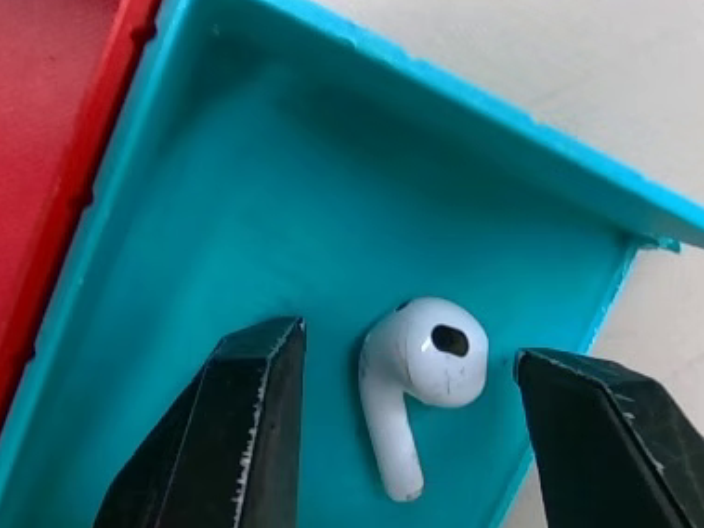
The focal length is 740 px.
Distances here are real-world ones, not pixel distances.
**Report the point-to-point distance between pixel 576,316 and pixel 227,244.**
5.4 cm

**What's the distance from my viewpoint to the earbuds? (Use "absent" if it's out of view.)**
9.7 cm

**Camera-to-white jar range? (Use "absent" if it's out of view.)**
absent

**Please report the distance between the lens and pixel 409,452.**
10.5 cm

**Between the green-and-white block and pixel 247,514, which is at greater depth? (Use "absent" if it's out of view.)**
absent

